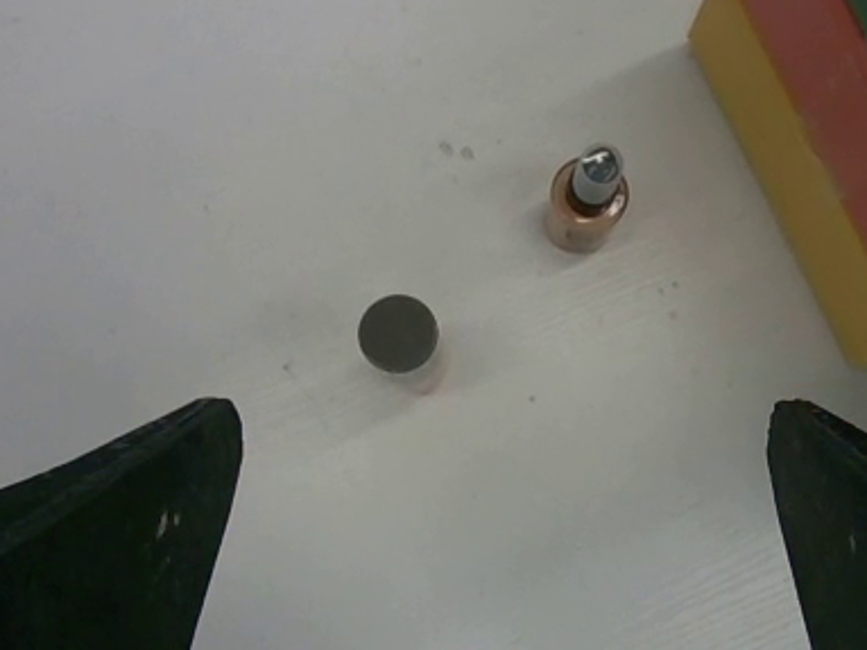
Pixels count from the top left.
Working left-to-right across the frame, which of the dark cap at pixel (399,334) and the small peach bottle at pixel (587,198) gets handled last, the small peach bottle at pixel (587,198) or the dark cap at pixel (399,334)? Answer: the small peach bottle
A hand sweeping in sideways from the left side of the frame would come level with which one first, the dark cap at pixel (399,334) or the small peach bottle at pixel (587,198)? Answer: the dark cap
If the picture were mirrored top-to-bottom, would the small peach bottle at pixel (587,198) then sit nearer the bottom edge than the dark cap at pixel (399,334)? Answer: yes
